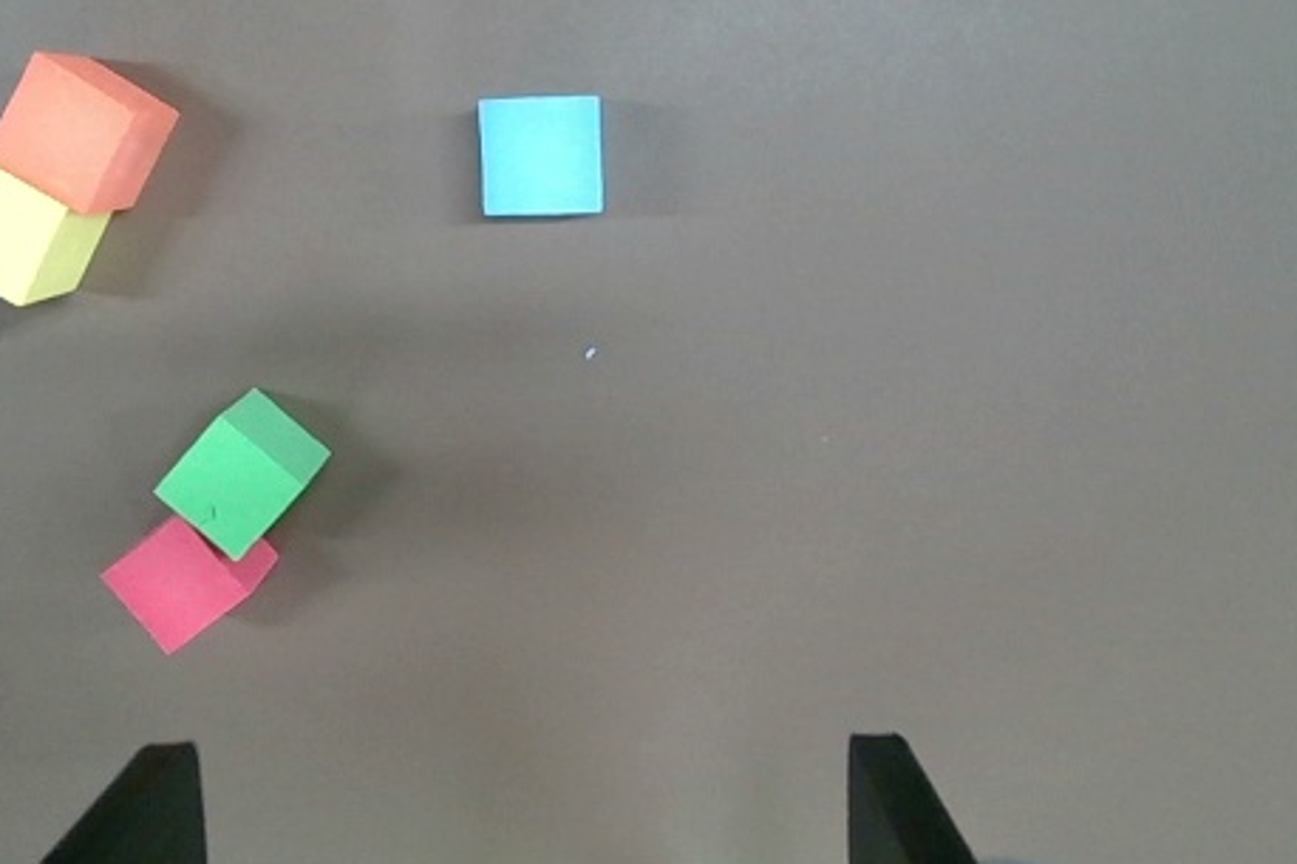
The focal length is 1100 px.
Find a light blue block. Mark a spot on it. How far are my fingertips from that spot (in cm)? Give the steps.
Where the fingertips would meet: at (526, 757), depth: about 16.4 cm
Light blue block: at (539, 143), depth: about 55.3 cm
Ahead = object depth - fingertip depth = 55.3 - 16.4 = 38.9 cm
Right of the fingertips: about -1.9 cm
Down from the fingertips: about -16.8 cm
Straight-line distance = sqrt(ahead^2 + right^2 + down^2) = sqrt(38.9^2 + (-1.9)^2 + (-16.8)^2) = 42.4 cm
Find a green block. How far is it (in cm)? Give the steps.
Pixel: (256, 460)
Edge pixels: (196, 526), (291, 417)
Apparent size = sqrt((291 - 196)^2 + (526 - 417)^2) = 145 px
Real size: about 7.9 cm
Depth = focal length * real size / apparent size = 1100 * 7.9 / 145 = 59.9 cm
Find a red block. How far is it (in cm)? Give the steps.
Pixel: (77, 134)
Edge pixels: (49, 194), (115, 72)
Apparent size = sqrt((115 - 49)^2 + (194 - 72)^2) = 139 px
Real size: about 7.4 cm
Depth = focal length * real size / apparent size = 1100 * 7.4 / 139 = 58.6 cm
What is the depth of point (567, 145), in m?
0.55
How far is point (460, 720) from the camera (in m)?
0.69
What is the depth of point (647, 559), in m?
0.66
